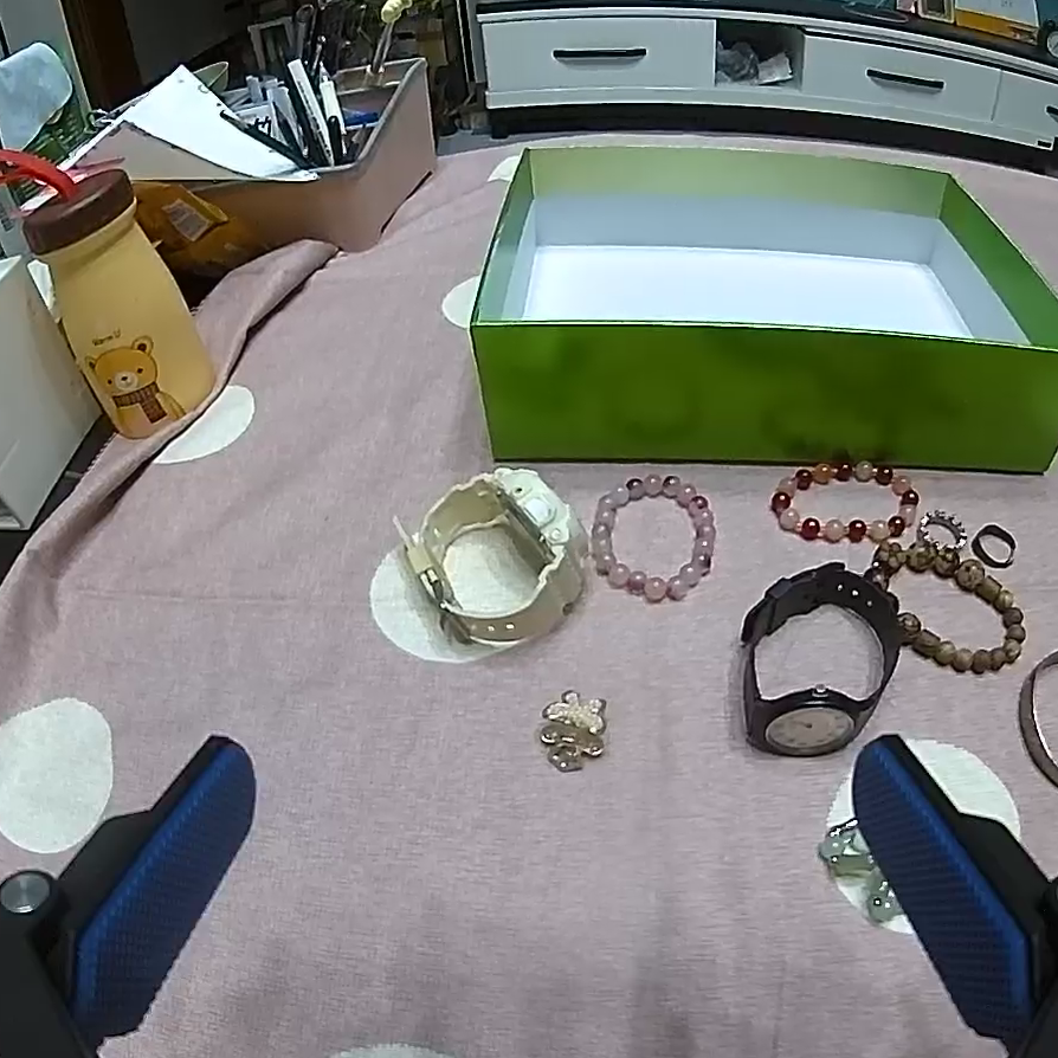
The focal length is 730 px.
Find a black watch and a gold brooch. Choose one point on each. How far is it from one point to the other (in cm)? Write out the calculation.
Black watch: at (818, 659), depth ≈ 24.9 cm
Gold brooch: at (575, 730), depth ≈ 22.7 cm
Offset in the image plane ≈ 9.1 cm
Depth offset = 24.9 - 22.7 = 2.2 cm
Distance = √(offset in the image plane² + depth offset²) = √(9.1² + 2.2²) = 9.4 cm
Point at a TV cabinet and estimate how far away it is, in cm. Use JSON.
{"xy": [800, 68], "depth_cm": 155.6}
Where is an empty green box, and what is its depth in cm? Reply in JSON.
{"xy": [776, 399], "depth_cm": 28.4}
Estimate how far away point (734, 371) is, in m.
0.274
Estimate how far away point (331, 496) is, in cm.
31.7
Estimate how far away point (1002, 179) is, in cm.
54.0
